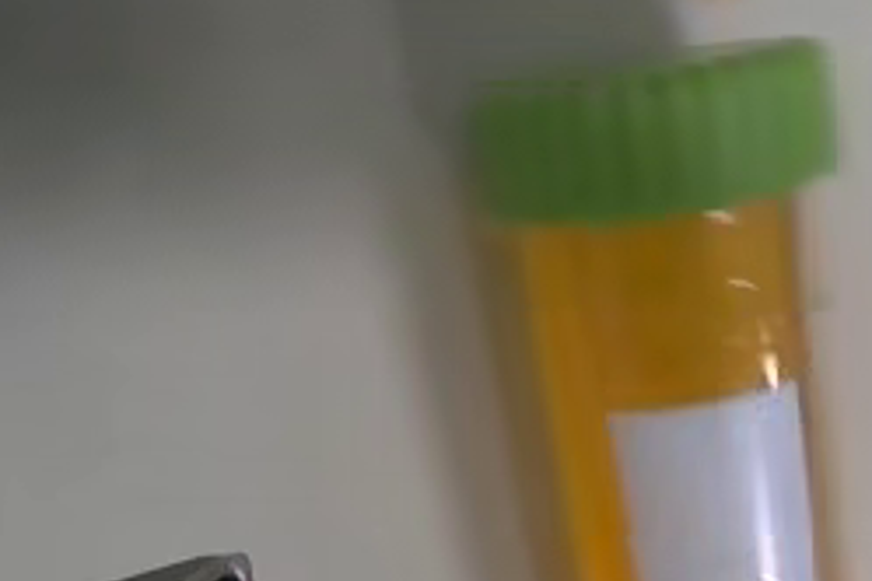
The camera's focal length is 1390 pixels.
Q: If this photo were rotated 90 degrees counterclockwise, would the orange-yellow test tube end up nearer the bottom or top?
A: top
Q: Suppose the image were accidentally flipped top-to-bottom. On which side of centre would the orange-yellow test tube then be, left or right?
A: right
